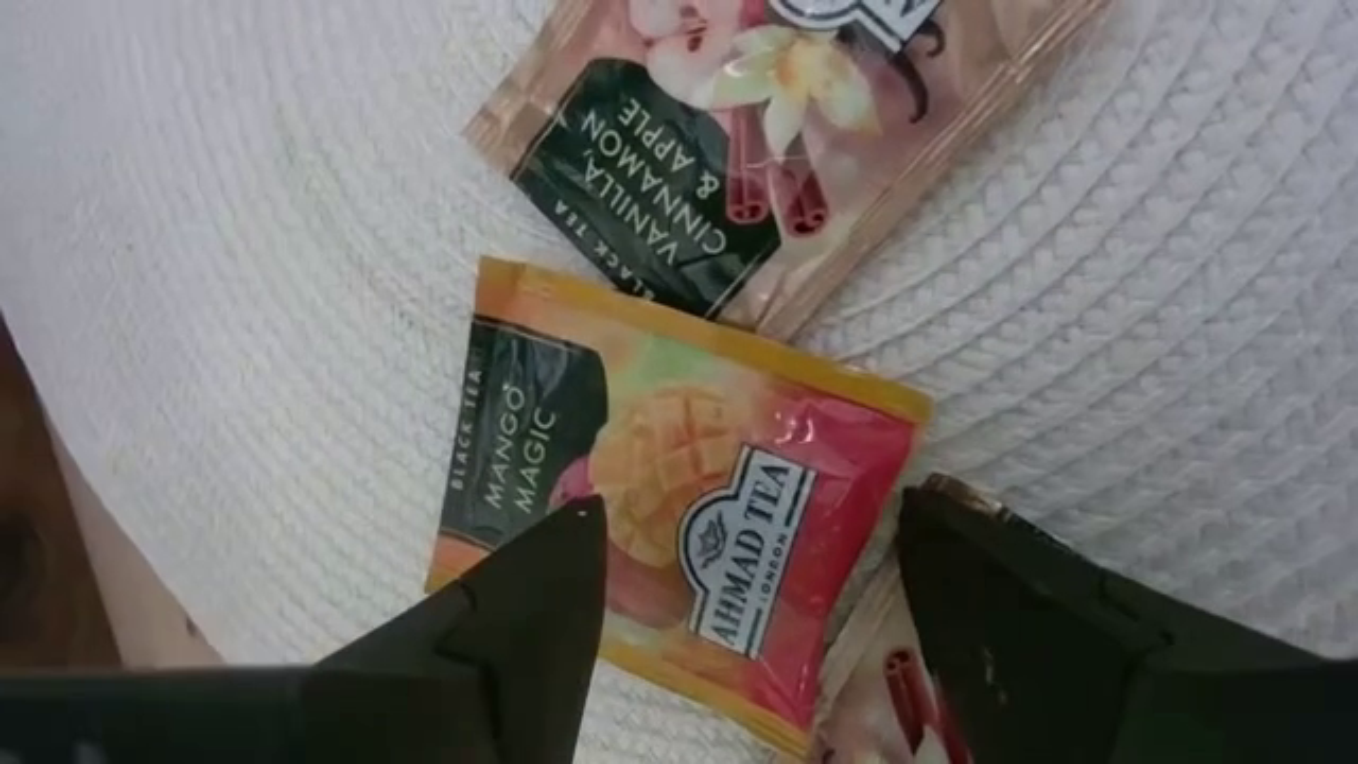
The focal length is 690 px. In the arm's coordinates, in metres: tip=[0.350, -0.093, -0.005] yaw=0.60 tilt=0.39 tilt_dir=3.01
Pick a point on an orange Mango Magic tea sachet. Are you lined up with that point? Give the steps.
Orange Mango Magic tea sachet: at (701, 510)
Going straight down, the gripper lands at: (748, 508)
Gap right in the image ≈ -0.007 m
Gap up in the image ≈ 0.001 m
Image right, in the arm's axes = (cos(yaw), sin(yaw)) = (cos(0.60), sin(0.60)) = (0.825, 0.565)
Image up, in the arm's axes = (-sin(yaw), cos(yaw)) = (-0.565, 0.825)
Move = gap right × image right + gap up × image up = -0.007 × (0.825, 0.565) + 0.001 × (-0.565, 0.825) = (-0.006, -0.003) m
Target = tip + move = (0.350, -0.093) + (-0.006, -0.003) = (0.344, -0.096) m
Length of the move = √((-0.006)² + (-0.003)²) = 0.007 m
Lined up (within 0.02 m)? 0.007 < 0.02, so yes
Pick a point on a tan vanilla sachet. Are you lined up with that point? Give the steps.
Tan vanilla sachet: at (722, 147)
Going straight down, the gripper lands at: (748, 508)
Gap right in the image ≈ -0.003 m
Gap up in the image ≈ 0.056 m
Image right, in the arm's axes = (cos(yaw), sin(yaw)) = (cos(0.60), sin(0.60)) = (0.825, 0.565)
Image up, in the arm's axes = (-sin(yaw), cos(yaw)) = (-0.565, 0.825)
Move = gap right × image right + gap up × image up = -0.003 × (0.825, 0.565) + 0.056 × (-0.565, 0.825) = (-0.034, 0.045) m
Target = tip + move = (0.350, -0.093) + (-0.034, 0.045) = (0.316, -0.048) m
Length of the move = √((-0.034)² + 0.045²) = 0.056 m
Lined up (within 0.02 m)? 0.056 ≥ 0.02, so no
